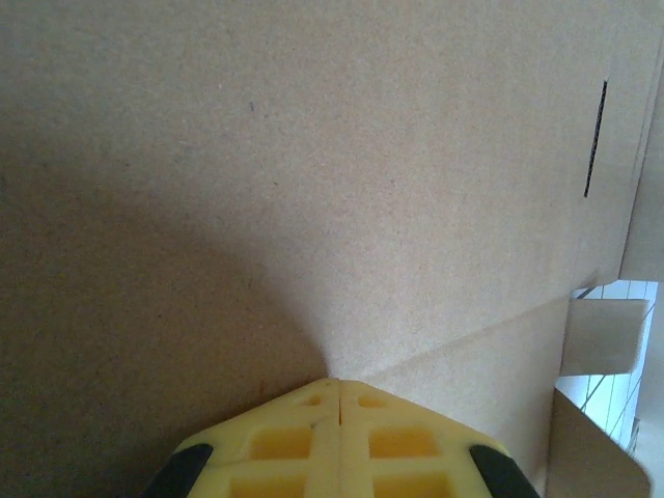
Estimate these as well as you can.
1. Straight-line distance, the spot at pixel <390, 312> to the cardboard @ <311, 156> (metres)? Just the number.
0.050
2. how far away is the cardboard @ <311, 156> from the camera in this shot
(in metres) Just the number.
0.082
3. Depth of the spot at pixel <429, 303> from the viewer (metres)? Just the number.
0.124
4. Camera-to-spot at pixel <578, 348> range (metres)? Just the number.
0.239
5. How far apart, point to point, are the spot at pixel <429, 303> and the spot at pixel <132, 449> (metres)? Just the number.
0.086
